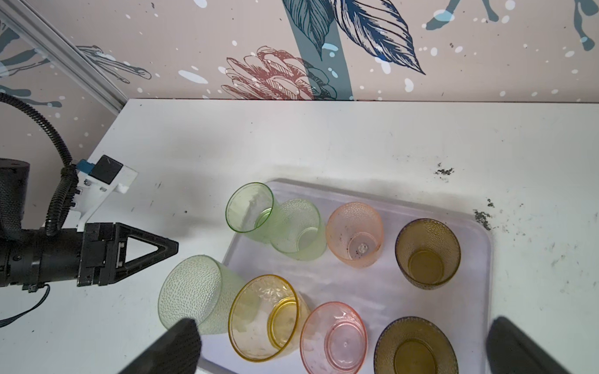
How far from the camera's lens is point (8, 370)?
55.3 cm

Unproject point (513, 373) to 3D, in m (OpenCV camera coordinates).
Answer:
(0.059, 0.048, 0.076)

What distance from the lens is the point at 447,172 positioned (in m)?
0.439

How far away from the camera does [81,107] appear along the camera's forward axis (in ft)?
2.585

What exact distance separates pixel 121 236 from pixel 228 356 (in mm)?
204

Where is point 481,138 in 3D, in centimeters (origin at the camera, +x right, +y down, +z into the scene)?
(30.3, -7.6, 44.3)

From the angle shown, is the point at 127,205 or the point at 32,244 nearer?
the point at 32,244

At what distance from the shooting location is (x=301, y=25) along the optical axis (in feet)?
1.617

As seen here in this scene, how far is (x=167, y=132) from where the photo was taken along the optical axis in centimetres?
70.4

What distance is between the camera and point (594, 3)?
0.310 meters

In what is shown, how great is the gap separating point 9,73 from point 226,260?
1.938ft

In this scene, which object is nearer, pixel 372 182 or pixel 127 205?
pixel 372 182

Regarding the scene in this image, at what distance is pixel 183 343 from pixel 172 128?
2.230 ft

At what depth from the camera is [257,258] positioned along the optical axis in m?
0.487

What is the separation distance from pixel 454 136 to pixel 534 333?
0.926 feet

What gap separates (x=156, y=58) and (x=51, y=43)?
8.48 inches

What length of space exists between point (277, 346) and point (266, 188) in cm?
20.2

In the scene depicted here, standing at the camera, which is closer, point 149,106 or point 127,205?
point 127,205

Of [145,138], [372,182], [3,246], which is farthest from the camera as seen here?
[145,138]

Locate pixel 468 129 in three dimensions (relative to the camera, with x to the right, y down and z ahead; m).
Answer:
(0.288, -0.091, 0.457)

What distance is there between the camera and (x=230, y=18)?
528 millimetres

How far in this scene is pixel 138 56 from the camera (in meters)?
0.687

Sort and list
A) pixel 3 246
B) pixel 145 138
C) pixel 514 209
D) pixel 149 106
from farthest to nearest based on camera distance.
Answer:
pixel 149 106 → pixel 145 138 → pixel 514 209 → pixel 3 246
